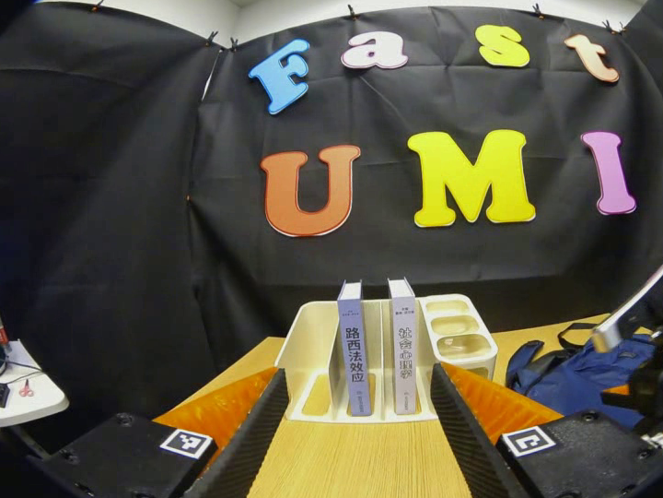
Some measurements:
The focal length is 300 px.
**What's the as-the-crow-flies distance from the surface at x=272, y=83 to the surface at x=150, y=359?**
1073 mm.

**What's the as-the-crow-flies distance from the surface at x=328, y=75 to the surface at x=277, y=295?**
815 mm.

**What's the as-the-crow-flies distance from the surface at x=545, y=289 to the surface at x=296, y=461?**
755 mm.

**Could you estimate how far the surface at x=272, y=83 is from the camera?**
853 mm.

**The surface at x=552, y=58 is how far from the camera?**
555 mm.

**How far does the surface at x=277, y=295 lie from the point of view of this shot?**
833 mm.

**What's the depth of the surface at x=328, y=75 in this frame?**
806 mm.

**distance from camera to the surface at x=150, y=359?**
676 mm.

